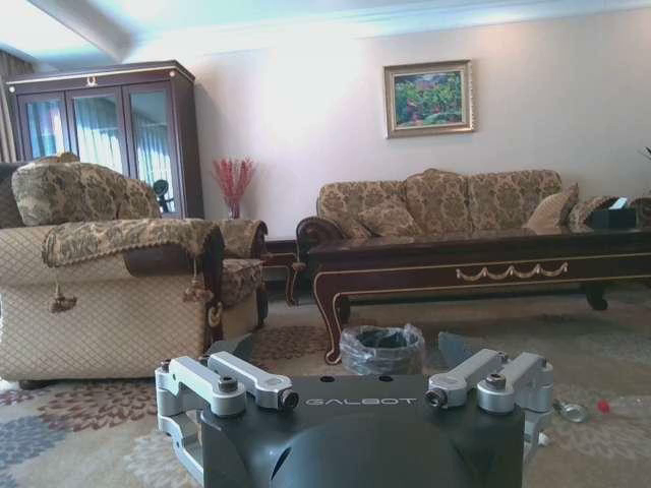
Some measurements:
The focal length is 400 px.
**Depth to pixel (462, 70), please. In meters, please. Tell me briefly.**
3.68 metres or so.

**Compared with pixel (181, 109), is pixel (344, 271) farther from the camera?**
no

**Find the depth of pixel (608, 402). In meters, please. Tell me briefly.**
Roughly 1.21 metres from the viewpoint.

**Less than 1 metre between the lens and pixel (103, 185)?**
no

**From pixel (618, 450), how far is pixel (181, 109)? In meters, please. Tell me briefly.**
It's about 3.72 metres.

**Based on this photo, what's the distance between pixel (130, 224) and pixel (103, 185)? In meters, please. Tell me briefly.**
Somewhere around 0.71 metres.

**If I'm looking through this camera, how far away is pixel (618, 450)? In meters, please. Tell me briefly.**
The camera is 1.01 metres from pixel (618, 450).

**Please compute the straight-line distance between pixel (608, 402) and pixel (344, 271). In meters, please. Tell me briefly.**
About 1.02 metres.

